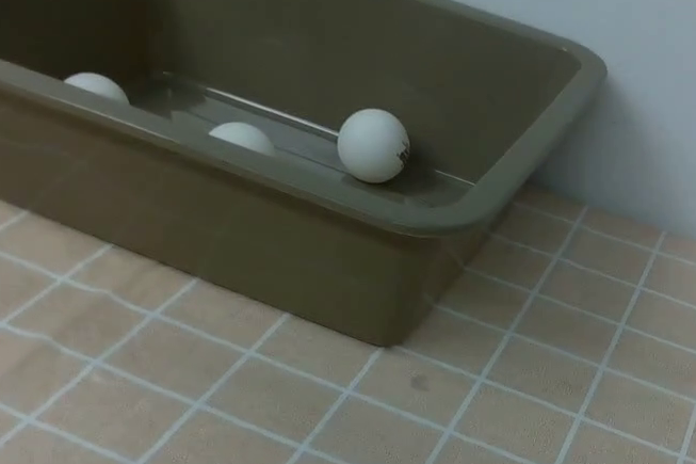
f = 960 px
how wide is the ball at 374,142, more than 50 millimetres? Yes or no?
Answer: No
